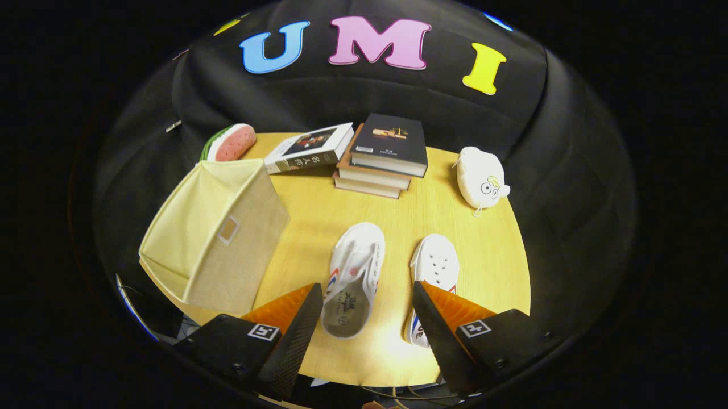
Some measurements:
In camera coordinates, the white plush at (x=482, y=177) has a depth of 401mm.
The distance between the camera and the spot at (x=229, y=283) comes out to 198mm.
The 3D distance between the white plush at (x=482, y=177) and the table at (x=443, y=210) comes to 144mm.
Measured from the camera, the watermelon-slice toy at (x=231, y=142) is 452mm away.
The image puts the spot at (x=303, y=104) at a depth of 622mm.
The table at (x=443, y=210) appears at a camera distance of 440mm.
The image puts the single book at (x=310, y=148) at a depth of 428mm.
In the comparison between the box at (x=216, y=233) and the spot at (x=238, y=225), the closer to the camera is the box at (x=216, y=233).
